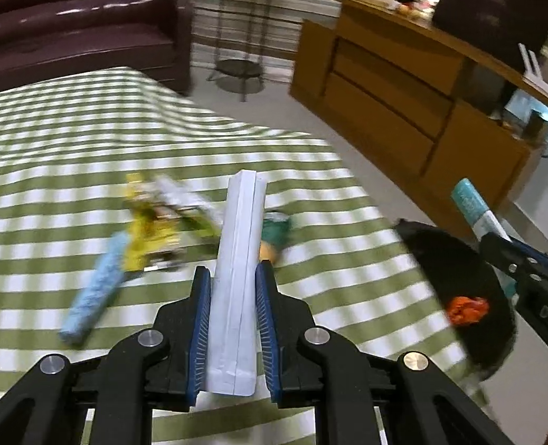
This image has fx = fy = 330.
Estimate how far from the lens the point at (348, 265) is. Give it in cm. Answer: 22.9 cm
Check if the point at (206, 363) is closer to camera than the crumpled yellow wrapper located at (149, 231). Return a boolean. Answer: True
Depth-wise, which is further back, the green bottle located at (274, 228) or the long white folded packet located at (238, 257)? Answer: The green bottle
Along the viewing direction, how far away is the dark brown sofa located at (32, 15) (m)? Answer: 1.124 m
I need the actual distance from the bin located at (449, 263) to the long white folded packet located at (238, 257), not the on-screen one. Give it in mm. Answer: 395 mm
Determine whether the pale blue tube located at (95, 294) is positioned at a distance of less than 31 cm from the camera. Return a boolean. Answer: True
